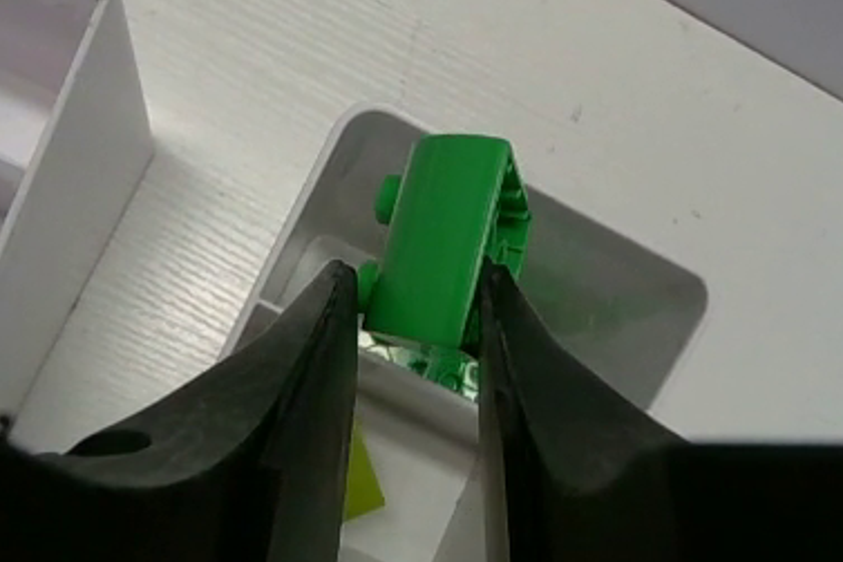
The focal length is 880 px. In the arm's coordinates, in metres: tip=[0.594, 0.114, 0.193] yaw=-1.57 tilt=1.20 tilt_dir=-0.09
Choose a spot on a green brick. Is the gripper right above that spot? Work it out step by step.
Green brick: pixel (452, 209)
Where the gripper would land: (419, 285)
Offset right in the picture ≈ 0.002 m
Offset up in the picture ≈ 0.010 m
Picture right, in the arm's axes = (cos(yaw), sin(yaw)) = (cos(-1.57), sin(-1.57)) = (0.001, -1.000)
Picture up, in the arm's axes = (-sin(yaw), cos(yaw)) = (1.000, 0.001)
Move = offset right · picture right + offset up · picture up = 0.002 · (0.001, -1.000) + 0.010 · (1.000, 0.001) = (0.010, -0.002) m
New position = tip + move = (0.594, 0.114) + (0.010, -0.002) = (0.604, 0.112) m
Length of the move = √(0.010² + (-0.002)²) = 0.010 m
Lined up (within 0.02 m)? 0.010 < 0.02, so yes
